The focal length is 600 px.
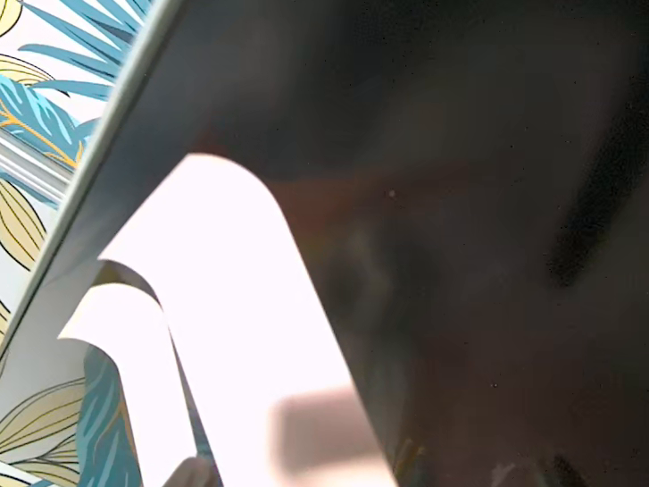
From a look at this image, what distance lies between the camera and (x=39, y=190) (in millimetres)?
852

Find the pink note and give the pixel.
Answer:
[267,359]

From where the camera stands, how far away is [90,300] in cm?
14.6

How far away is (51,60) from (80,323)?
24.20 inches

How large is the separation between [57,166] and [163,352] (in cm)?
78.8

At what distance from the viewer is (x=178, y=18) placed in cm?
6.8

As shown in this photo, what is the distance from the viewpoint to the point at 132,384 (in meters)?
0.169

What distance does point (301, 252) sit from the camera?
0.100 metres

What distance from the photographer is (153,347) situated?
14.7 centimetres

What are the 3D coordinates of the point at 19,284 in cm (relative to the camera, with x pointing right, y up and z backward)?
(-38.6, -4.1, -81.6)

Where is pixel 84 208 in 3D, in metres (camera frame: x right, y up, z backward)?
(-0.044, 0.007, -0.115)

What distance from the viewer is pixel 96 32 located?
0.619 m

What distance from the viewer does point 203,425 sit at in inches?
5.15
